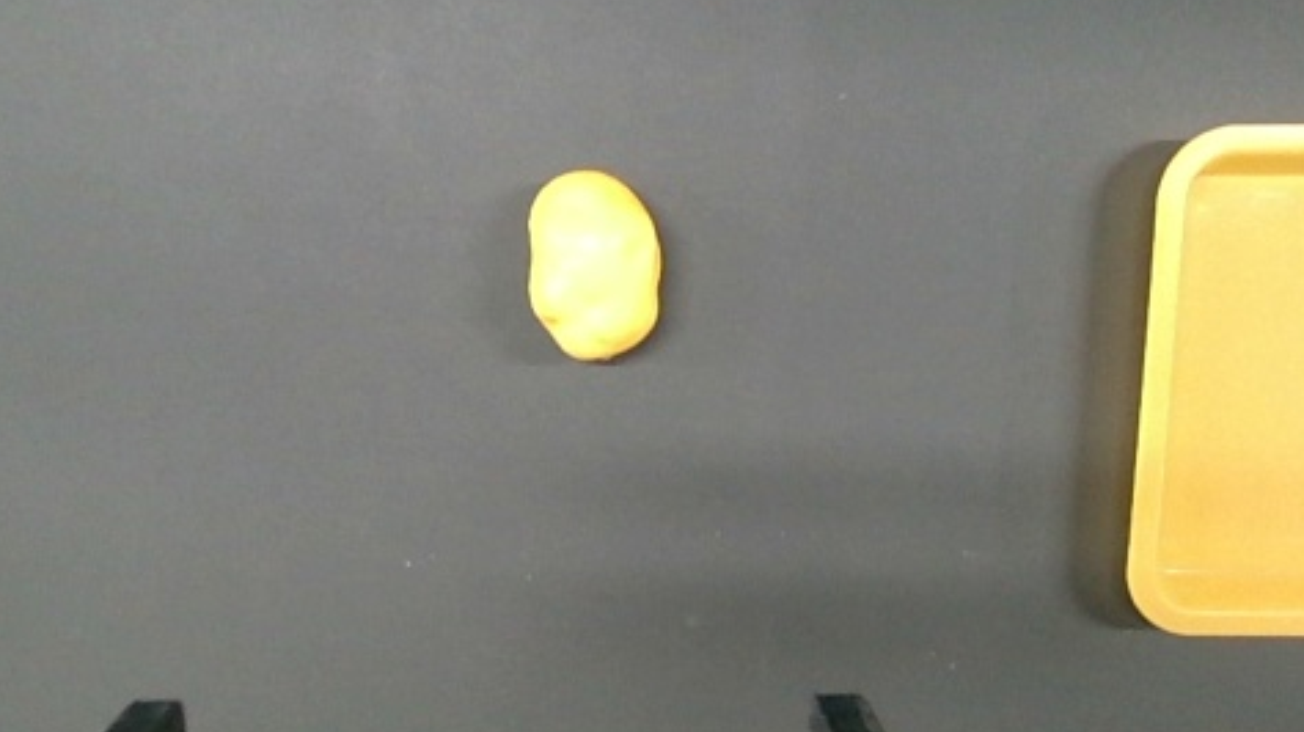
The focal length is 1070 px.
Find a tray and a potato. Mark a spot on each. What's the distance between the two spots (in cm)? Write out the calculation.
Tray: at (1286, 515), depth: about 57.0 cm
Potato: at (595, 240), depth: about 51.1 cm
Offset across the image: about 40.0 cm
Depth offset = 57.0 - 51.1 = 5.9 cm
Straight-line distance = sqrt(offset across the image^2 + depth offset^2) = sqrt(40.0^2 + 5.9^2) = 40.4 cm
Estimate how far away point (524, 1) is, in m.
0.544
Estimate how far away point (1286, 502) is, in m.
0.569
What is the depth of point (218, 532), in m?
0.591
